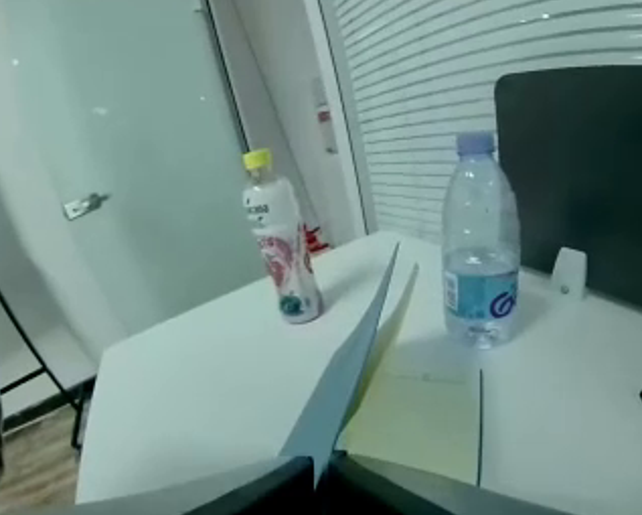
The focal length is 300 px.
[INFO] lens-to-point (x=120, y=61) distance: 1128 mm.
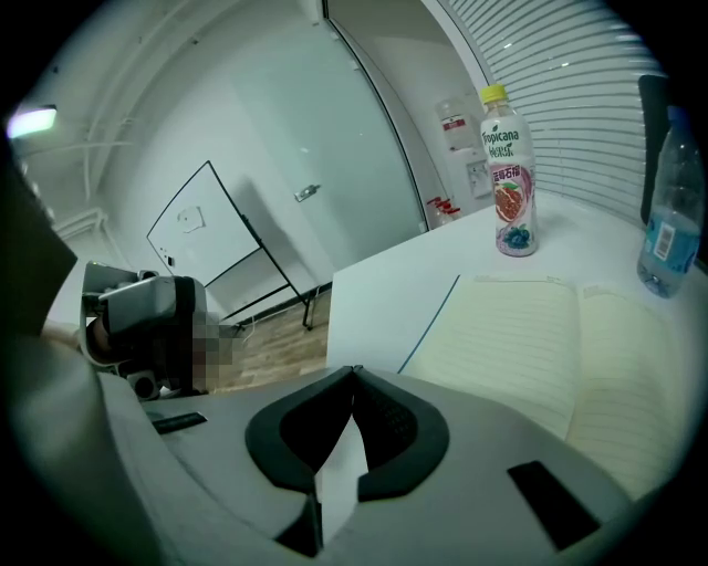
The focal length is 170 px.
[INFO] lens-to-point (x=364, y=383) distance: 88 mm.
